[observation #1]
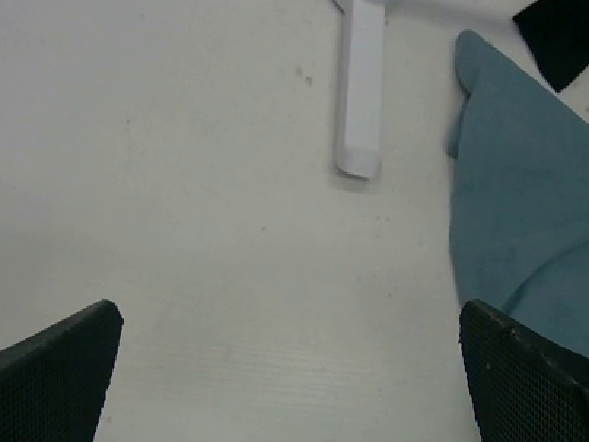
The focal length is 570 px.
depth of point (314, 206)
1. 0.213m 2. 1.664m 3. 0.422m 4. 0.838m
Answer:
3
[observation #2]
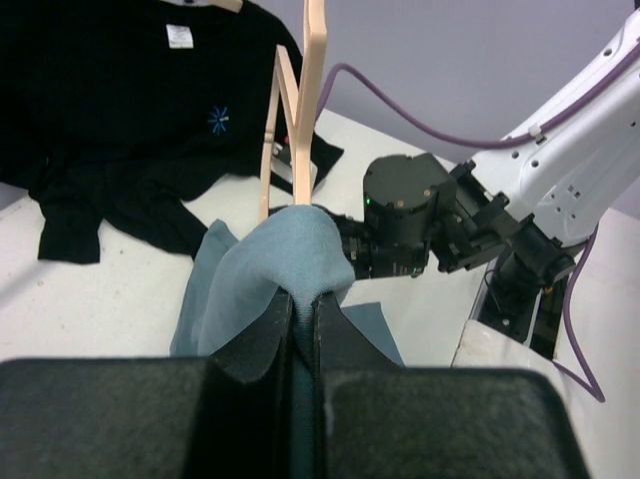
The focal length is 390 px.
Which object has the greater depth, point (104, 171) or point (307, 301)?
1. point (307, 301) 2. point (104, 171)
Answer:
2
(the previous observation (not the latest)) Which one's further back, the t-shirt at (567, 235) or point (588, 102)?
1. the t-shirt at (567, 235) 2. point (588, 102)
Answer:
2
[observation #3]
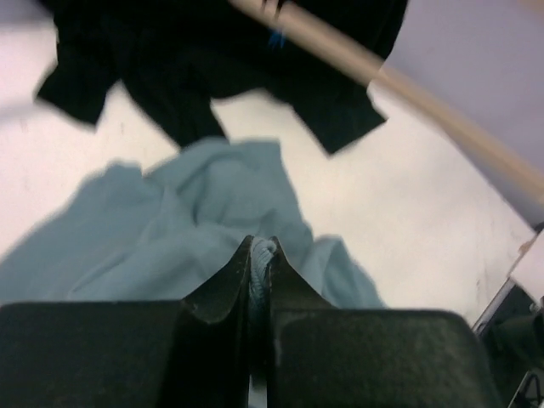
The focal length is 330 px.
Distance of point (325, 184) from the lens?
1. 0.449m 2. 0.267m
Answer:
1
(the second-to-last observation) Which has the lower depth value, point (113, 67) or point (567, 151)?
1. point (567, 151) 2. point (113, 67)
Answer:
1
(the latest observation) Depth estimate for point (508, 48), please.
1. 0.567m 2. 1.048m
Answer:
1
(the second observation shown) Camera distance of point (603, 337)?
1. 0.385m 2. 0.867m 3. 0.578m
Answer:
3
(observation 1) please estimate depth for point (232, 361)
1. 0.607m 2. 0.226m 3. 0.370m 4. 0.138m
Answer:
3
